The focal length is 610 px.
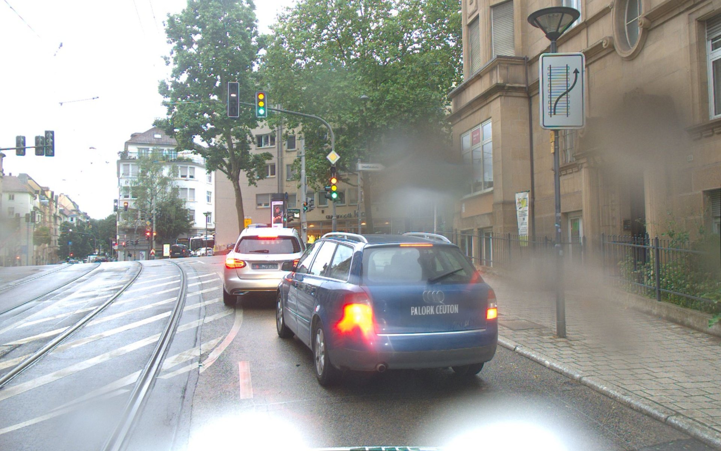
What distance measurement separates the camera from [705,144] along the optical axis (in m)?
11.6

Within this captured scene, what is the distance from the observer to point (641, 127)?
13204 mm

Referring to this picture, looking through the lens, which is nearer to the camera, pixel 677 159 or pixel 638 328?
pixel 638 328

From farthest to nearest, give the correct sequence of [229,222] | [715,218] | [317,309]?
[229,222], [715,218], [317,309]

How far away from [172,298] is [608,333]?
881 centimetres

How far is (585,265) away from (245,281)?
9316 mm

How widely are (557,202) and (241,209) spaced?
39.4 meters

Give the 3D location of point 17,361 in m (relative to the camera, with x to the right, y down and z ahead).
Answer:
(-4.07, 1.55, 7.07)

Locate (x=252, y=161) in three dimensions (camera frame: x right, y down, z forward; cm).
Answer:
(-1003, -505, 5345)

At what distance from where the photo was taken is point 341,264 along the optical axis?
5.42 metres

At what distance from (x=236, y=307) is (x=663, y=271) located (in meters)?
7.51

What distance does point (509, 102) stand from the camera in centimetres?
1812

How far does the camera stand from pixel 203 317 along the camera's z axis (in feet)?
33.4

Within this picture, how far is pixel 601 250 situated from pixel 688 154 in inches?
119

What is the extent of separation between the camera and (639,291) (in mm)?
10633

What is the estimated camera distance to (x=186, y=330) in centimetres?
899

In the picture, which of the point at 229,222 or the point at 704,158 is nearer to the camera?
the point at 704,158

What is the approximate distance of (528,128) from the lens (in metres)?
18.3

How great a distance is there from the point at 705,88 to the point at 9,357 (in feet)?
40.7

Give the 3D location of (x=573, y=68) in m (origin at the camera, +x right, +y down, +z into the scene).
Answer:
(2.84, -2.00, 8.31)

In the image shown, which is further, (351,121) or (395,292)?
(351,121)

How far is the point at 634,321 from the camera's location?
9.14 metres

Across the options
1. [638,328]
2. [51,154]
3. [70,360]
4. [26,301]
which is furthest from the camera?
[51,154]
